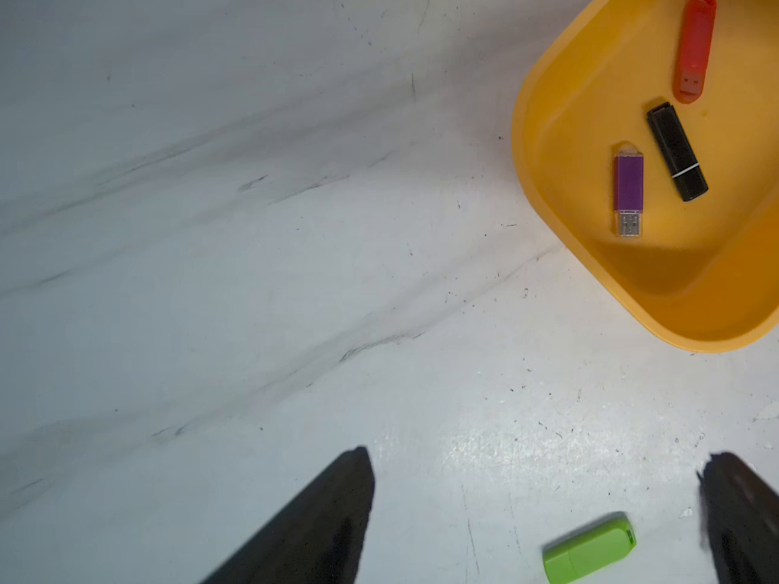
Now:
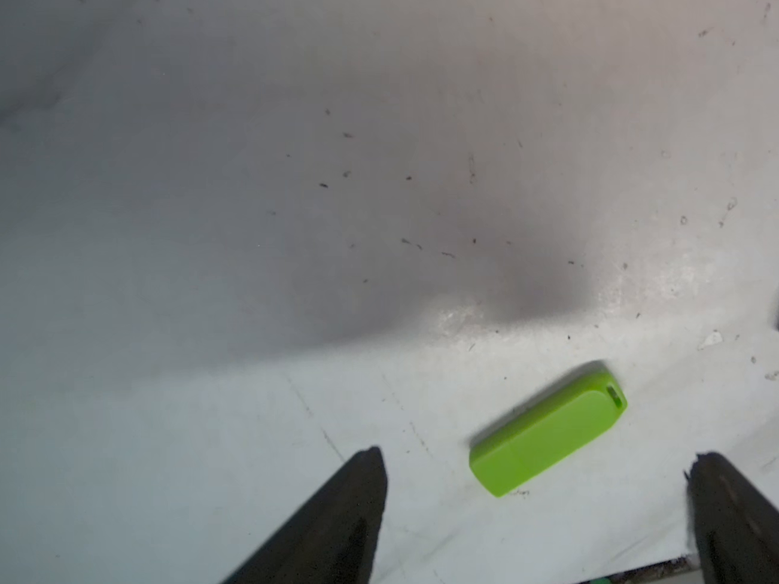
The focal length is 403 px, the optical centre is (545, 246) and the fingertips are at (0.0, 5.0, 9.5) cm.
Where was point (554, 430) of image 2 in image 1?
[594, 550]
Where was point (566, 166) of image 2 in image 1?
[622, 402]
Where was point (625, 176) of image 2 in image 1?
[650, 412]
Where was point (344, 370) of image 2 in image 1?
[491, 486]
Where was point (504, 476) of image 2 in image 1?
[560, 575]
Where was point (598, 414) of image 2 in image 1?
[619, 546]
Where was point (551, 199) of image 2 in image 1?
[613, 416]
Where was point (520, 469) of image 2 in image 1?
[571, 572]
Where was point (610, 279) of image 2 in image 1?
[635, 464]
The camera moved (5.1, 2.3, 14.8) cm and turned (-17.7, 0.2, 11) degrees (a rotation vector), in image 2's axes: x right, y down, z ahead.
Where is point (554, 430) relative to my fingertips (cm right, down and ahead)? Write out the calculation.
Match in image 1: (594, 550)
Lens distortion: small
Corrected for the turn = (594, 550) rotated by (17.7, -0.2, -11) degrees = (623, 376)
Parallax in x = 623 - 554 = 69 px
Pixels from centre = 623 - 545 = 78 px
Depth = (focal length * move right - pixels from centre * move ahead) / parallax = (403 * 5.1 - 78 * 14.8) / 69 = (2055.3 - 1154.4) / 69 = 900.9 / 69 = 13.1 cm
Right of the camera ≈ 0.3 cm
Down from the camera ≈ 5.6 cm
From the fingertips = (right, down, depth) - fingertips = (0.3, 5.6, 13.1) - (0.0, 5.0, 9.5) = (0.3, 0.6, 3.6) cm
If I closed now, would that point be between the fingertips? no
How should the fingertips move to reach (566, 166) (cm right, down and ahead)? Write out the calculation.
Match in image 1: (622, 402)
Lens distortion: small, but non-square pixels can throw off triangulation
Estimated depth ≈ 12.3 cm
Right of the camera = (x - centre x) * depth / focal length = (566 - 545) * 12.3 / 403 = 0.6 cm
Down from the camera = (y - centre y) * depth / focal length = (166 - 246) * 12.3 / 403 = -2.4 cm
From the fingertips = (right, down, depth) - fingertips = (0.6, -2.4, 12.3) - (0.0, 5.0, 9.5) = (0.6, -7.4, 2.8) cm
If I closed now, would that point be between the fingertips? no
